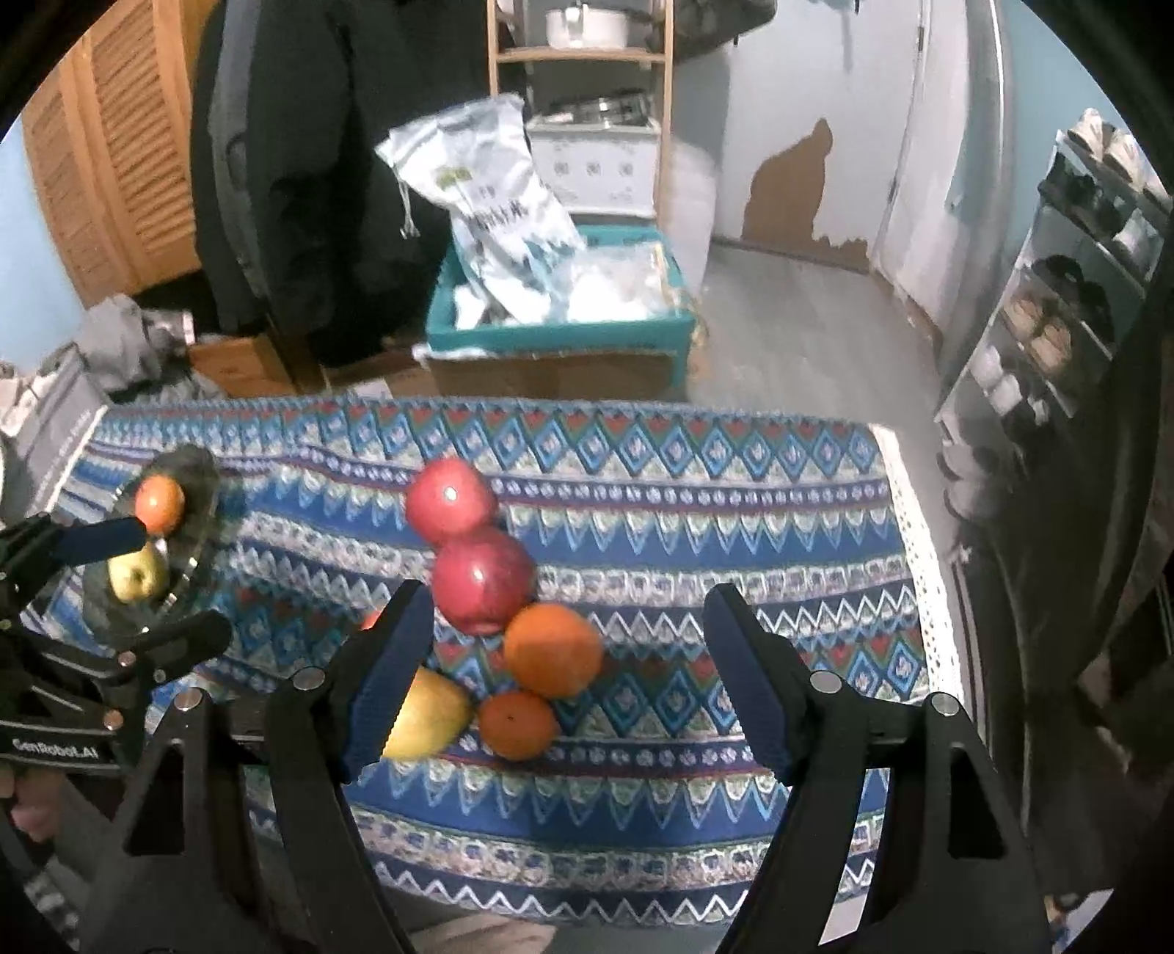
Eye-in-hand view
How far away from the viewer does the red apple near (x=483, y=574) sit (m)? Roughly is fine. 0.27
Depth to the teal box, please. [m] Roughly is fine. 0.55
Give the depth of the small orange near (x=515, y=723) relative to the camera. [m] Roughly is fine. 0.23
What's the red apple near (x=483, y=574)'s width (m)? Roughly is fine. 0.06
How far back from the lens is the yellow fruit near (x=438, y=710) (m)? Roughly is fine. 0.23
